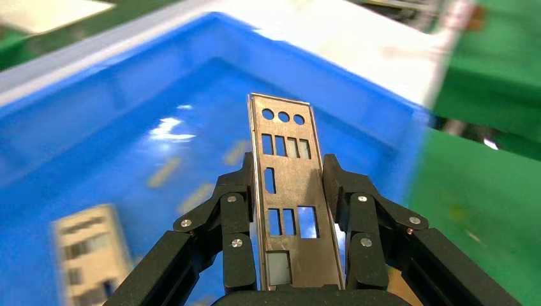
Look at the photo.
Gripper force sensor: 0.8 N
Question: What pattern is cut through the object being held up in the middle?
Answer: Round and rectangular holes

Question: In this picture, how far from the camera is the spot at pixel (11, 159)? Answer in a sentence.
Answer: That's 10.5 inches.

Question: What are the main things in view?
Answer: Metal plates, a plastic bin and gripper fingers

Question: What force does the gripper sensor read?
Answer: The gripper force sensor reads 0.8 N.

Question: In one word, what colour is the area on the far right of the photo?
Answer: Green

Question: the depth at the plate seen at (286, 191)? Tell me briefly.
Answer: About 6.0 inches.

